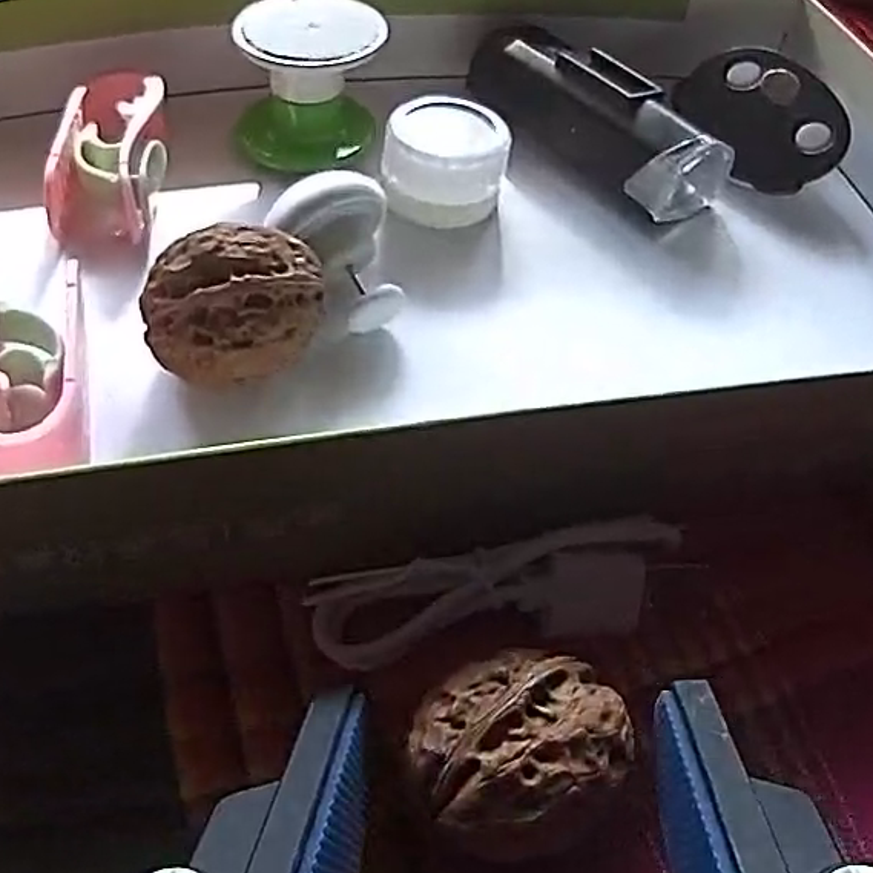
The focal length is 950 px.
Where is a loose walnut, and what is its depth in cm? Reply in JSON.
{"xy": [519, 770], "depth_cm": 10.9}
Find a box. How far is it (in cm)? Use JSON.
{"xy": [358, 499], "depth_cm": 13.0}
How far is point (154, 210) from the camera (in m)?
0.186
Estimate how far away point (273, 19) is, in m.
0.188
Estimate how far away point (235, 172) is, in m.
0.201
